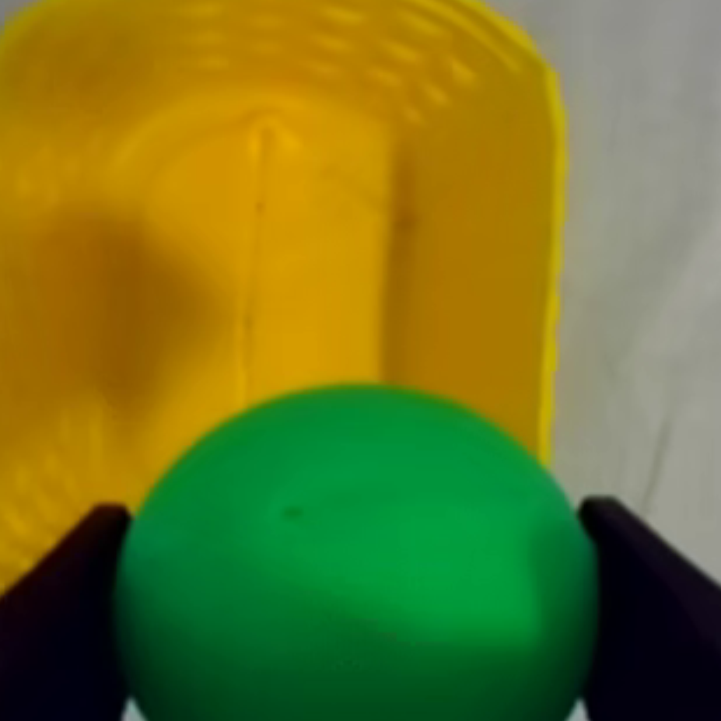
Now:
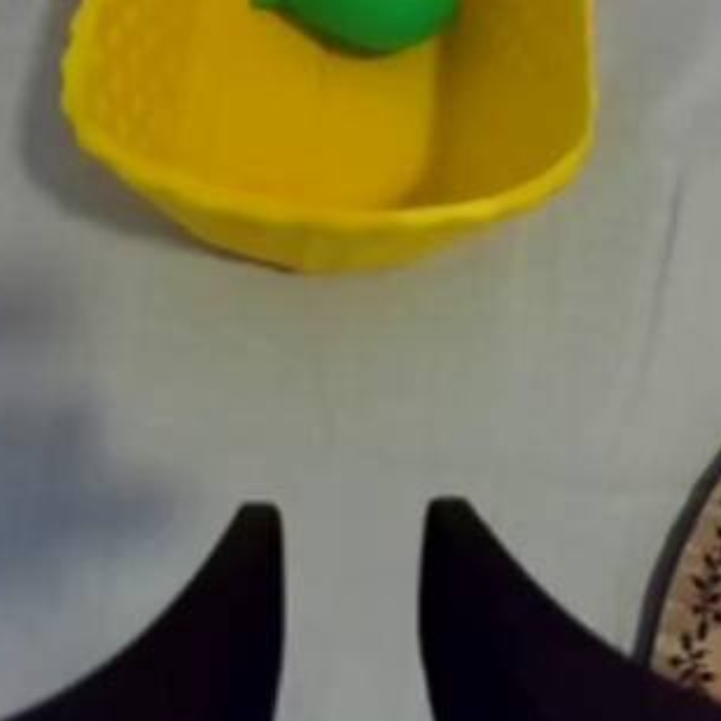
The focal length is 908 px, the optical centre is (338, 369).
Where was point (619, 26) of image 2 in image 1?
[605, 210]
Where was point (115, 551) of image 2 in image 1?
out of view
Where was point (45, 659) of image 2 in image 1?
out of view
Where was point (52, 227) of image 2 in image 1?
out of view
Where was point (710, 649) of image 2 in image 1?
out of view
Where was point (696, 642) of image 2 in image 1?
out of view
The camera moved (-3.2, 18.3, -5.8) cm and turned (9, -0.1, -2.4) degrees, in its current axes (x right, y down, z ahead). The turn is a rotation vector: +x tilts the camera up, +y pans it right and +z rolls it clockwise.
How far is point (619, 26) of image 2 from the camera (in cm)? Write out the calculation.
Match in image 1: (605, 210)
Lens distortion: too large to triangulate
Depth: about 45.2 cm
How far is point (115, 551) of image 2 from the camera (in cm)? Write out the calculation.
Match in image 1: out of view, so can't triangulate
Depth: about 39.0 cm
